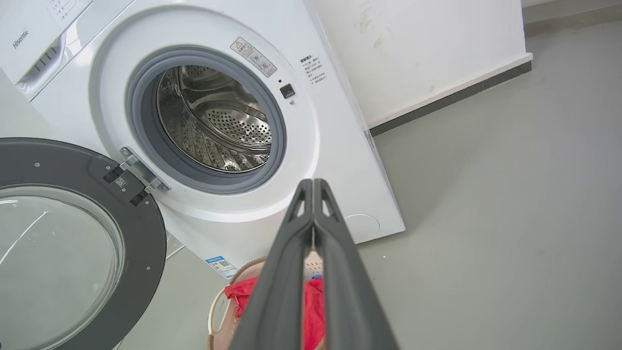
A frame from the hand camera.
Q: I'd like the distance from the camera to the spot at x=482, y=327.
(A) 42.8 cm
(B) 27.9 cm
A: (A) 42.8 cm
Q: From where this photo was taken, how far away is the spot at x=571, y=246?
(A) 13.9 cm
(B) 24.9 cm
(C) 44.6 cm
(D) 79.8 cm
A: (C) 44.6 cm
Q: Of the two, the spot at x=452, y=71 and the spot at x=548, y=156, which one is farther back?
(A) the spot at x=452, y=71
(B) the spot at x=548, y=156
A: (A) the spot at x=452, y=71
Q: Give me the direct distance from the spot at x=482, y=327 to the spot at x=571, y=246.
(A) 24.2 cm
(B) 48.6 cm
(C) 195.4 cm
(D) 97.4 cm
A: (A) 24.2 cm
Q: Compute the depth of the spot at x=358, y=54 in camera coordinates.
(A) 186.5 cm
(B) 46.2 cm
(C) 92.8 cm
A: (C) 92.8 cm
